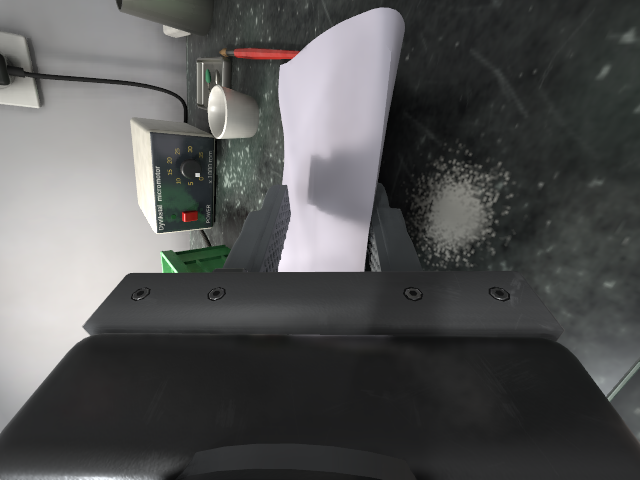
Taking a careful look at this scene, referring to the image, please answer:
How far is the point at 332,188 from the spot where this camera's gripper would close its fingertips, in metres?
0.028

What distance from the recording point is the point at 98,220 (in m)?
0.492

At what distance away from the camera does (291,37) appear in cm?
23.5

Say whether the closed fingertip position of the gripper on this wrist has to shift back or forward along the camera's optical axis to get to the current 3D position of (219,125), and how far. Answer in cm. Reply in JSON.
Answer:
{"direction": "forward", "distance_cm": 14.3}

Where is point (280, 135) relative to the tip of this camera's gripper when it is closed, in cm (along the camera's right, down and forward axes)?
(-4.1, -7.5, 10.4)

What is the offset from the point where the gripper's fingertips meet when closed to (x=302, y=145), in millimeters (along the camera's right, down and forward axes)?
(-14, -32, 4)

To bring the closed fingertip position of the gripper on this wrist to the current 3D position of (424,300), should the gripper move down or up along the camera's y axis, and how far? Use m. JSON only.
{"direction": "down", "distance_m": 0.038}

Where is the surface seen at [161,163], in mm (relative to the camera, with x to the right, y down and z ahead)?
(-194, -94, 347)

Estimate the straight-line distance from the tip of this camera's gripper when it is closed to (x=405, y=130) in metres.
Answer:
0.062

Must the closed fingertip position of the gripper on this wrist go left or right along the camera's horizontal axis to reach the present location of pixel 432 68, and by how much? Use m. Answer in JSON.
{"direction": "right", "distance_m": 0.056}

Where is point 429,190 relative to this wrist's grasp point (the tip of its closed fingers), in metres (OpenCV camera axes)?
(0.059, -0.005, -0.002)

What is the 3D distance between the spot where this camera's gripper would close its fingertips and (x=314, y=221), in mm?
14

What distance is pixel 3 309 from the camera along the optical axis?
462mm

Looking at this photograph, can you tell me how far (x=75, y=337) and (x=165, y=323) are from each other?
0.671 meters

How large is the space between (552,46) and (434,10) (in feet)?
0.203

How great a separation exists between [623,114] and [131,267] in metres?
0.671

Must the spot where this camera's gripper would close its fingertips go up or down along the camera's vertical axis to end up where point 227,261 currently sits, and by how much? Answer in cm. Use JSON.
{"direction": "down", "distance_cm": 3.1}

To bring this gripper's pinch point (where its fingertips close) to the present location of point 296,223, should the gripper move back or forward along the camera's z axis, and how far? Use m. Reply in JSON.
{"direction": "forward", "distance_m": 0.023}

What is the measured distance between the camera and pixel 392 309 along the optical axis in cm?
6.7

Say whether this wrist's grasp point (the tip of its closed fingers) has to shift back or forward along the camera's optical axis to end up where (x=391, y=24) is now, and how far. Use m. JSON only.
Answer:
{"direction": "back", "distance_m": 0.065}
